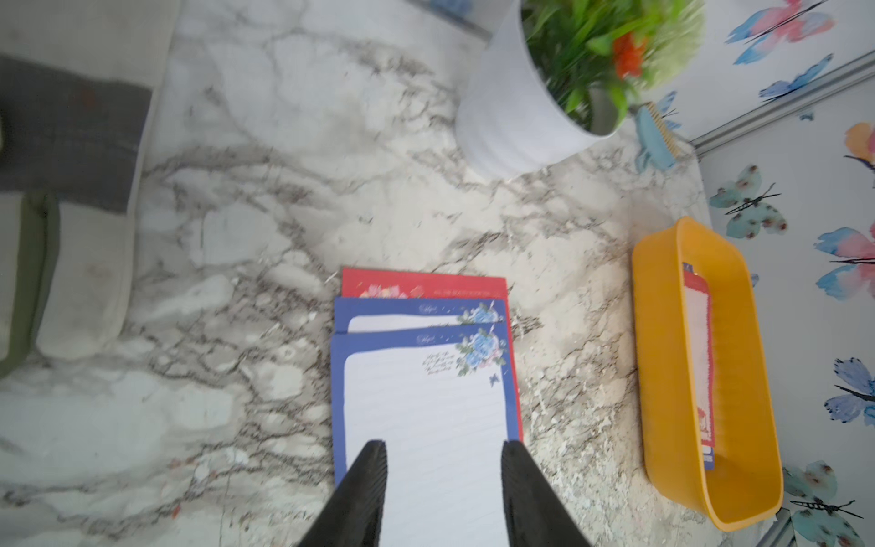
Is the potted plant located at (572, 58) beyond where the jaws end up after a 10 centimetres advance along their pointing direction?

yes

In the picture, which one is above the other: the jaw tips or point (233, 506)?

the jaw tips

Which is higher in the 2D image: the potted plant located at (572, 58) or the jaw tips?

the potted plant located at (572, 58)

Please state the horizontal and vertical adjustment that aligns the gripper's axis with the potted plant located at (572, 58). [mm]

88 millimetres right, 119 millimetres up

